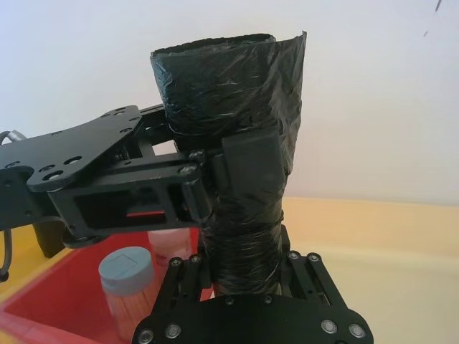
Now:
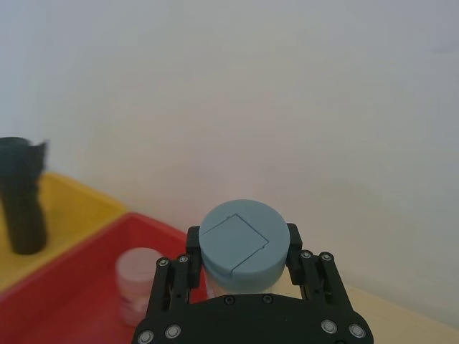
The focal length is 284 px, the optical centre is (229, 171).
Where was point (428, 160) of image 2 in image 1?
[360, 77]
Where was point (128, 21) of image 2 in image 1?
[87, 38]
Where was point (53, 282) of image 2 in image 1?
[74, 259]
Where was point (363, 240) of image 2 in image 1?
[334, 164]
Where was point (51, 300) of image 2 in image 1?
[76, 277]
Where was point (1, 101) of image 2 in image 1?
out of view
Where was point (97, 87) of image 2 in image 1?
[71, 107]
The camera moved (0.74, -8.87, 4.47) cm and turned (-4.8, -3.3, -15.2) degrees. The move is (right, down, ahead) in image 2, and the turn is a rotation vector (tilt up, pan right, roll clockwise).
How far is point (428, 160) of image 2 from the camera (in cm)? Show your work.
Match in image 1: (360, 77)
Lens distortion: small
Without the rotation = (360, 77) rotated by (4.8, 3.3, 15.2) degrees = (409, 89)
Shift in y = 89 − 160 = -71 px
Pixels from centre = 89 − 171 = -82 px
Depth = (focal length × move down − pixels from centre × move ahead) / shift = (284 × (-8.87) − (-82) × 4.47) / (-71) = (-2519.08 − (-366.54)) / (-71) = -2152.54 / (-71) = 30.3 cm
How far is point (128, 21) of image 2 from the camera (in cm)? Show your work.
Match in image 1: (87, 38)
Lens distortion: small
Without the rotation = (87, 38) rotated by (4.8, 3.3, 15.2) degrees = (144, -20)
Shift in y = -20 − 21 = -41 px
Pixels from centre = -20 − 171 = -191 px
Depth = (focal length × move down − pixels from centre × move ahead) / shift = (284 × (-8.87) − (-191) × 4.47) / (-41) = (-2519.08 − (-853.77)) / (-41) = -1665.31 / (-41) = 40.6 cm
